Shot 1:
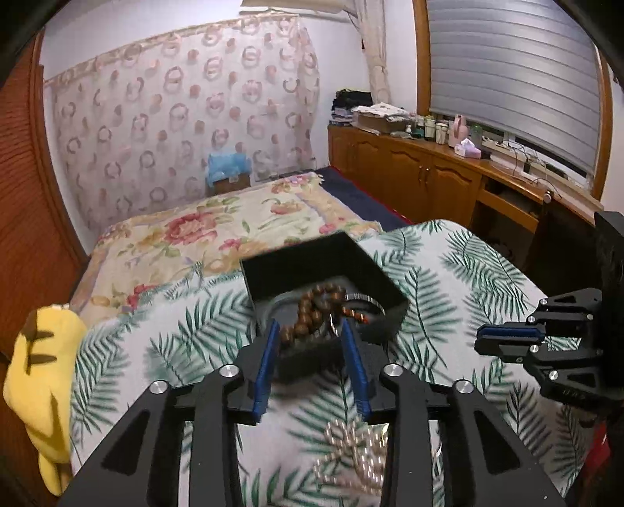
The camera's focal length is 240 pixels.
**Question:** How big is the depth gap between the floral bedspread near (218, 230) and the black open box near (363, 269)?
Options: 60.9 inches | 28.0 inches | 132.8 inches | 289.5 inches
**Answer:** 28.0 inches

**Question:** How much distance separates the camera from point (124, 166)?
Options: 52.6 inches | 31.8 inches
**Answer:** 52.6 inches

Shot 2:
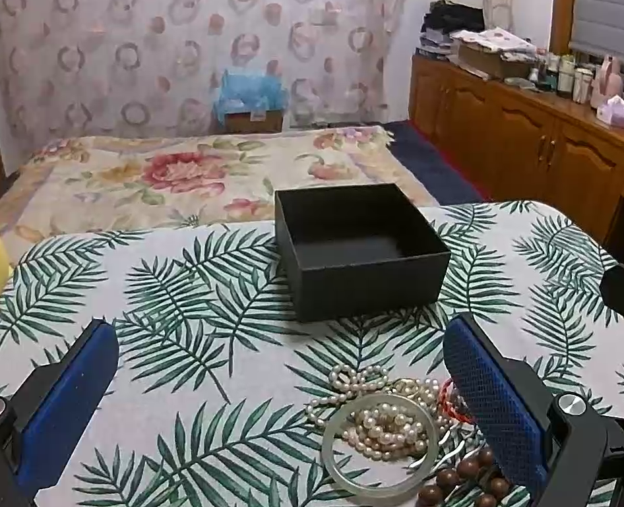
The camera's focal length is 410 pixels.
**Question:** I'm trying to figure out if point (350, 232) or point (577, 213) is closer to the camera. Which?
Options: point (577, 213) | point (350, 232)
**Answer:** point (350, 232)

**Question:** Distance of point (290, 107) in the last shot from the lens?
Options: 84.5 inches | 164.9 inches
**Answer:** 84.5 inches

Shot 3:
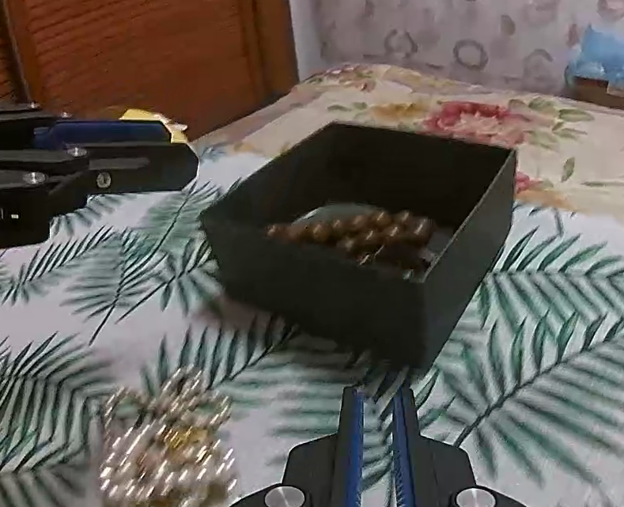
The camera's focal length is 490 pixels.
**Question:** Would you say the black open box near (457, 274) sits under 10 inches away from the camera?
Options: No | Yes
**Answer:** Yes

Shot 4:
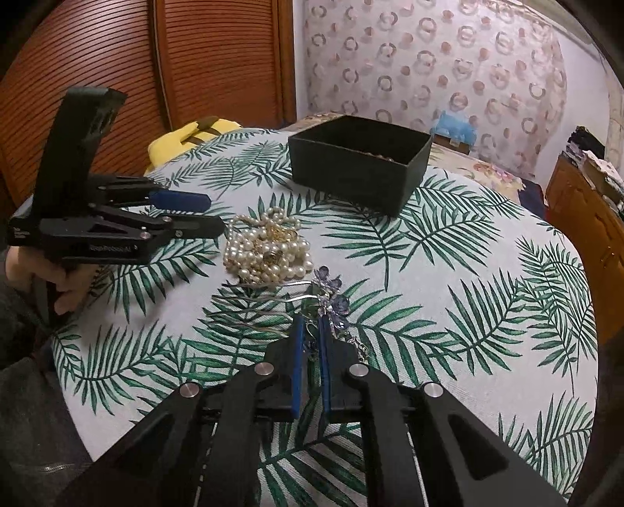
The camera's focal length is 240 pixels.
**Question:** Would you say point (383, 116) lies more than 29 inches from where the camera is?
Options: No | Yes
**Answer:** Yes

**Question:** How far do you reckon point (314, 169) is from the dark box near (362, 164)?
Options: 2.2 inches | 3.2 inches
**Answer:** 2.2 inches

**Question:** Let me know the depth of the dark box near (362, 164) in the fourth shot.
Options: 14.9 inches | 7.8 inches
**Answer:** 7.8 inches

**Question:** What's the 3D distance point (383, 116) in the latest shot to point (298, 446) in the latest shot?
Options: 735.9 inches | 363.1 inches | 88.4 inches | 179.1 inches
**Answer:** 88.4 inches

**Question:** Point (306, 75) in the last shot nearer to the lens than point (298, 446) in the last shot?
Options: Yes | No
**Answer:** No

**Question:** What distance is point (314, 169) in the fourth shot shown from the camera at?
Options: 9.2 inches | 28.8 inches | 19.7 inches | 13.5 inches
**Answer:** 9.2 inches

